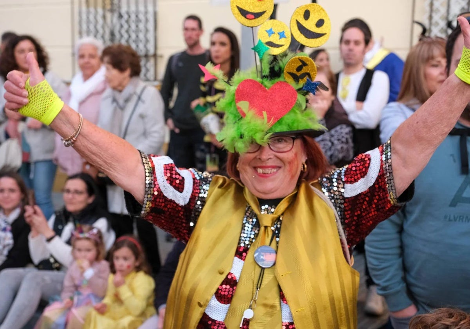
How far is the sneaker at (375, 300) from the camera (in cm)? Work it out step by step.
Edge pixels: (374, 285), (374, 316)
Actual span across the line of sight ≈ 22.2 cm
Span in pixels = 316 - 285 = 31 px
Focal length ≈ 630 px
Distance from the camera = focal length × actual span / span in pixels = 630 × 22.2 / 31 = 451.2 cm
